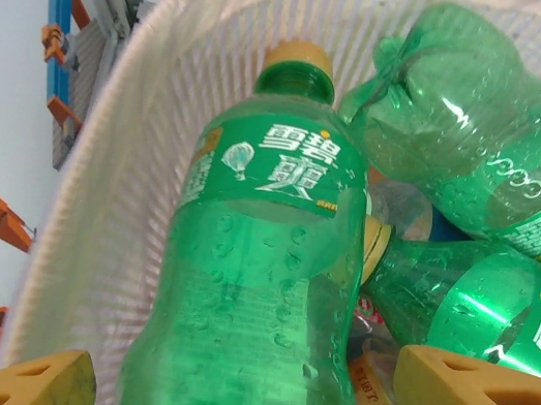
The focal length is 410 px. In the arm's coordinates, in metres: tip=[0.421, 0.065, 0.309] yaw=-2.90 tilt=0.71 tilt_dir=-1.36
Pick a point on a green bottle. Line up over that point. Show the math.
Green bottle: pixel (251, 279)
Spot straight below the gripper: (244, 366)
Error right in the image ≈ 0.003 m
Error up in the image ≈ 0.021 m
Image right, in the arm's axes = (cos(yaw), sin(yaw)) = (cos(-2.90), sin(-2.90)) = (-0.971, -0.239)
Image up, in the arm's axes = (-sin(yaw), cos(yaw)) = (0.239, -0.971)
Move = error right * image right + error up * image up = 0.003 * (-0.971, -0.239) + 0.021 * (0.239, -0.971) = (0.002, -0.021) m
Target = tip + move = (0.421, 0.065) + (0.002, -0.021) = (0.423, 0.044) m
Distance to move = sqrt(0.002^2 + (-0.021)^2) = 0.021 m
Lined up before moving (within 0.02 m)? 0.021 >= 0.02, so no
